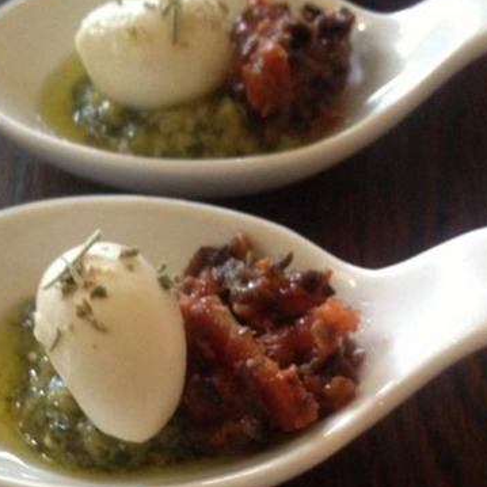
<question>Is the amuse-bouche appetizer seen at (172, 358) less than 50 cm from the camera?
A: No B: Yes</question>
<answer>B: Yes</answer>
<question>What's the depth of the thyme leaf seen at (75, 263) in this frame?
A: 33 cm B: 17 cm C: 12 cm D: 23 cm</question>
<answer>D: 23 cm</answer>
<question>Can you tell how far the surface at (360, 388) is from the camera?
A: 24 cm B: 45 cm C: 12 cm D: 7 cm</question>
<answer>A: 24 cm</answer>
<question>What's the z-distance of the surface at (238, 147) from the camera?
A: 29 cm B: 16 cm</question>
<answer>A: 29 cm</answer>
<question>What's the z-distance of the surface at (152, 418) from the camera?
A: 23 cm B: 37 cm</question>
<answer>A: 23 cm</answer>
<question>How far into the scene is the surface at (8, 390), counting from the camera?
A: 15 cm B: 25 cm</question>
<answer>B: 25 cm</answer>
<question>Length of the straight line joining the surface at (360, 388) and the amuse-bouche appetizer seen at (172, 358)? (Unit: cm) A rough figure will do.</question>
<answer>3 cm</answer>
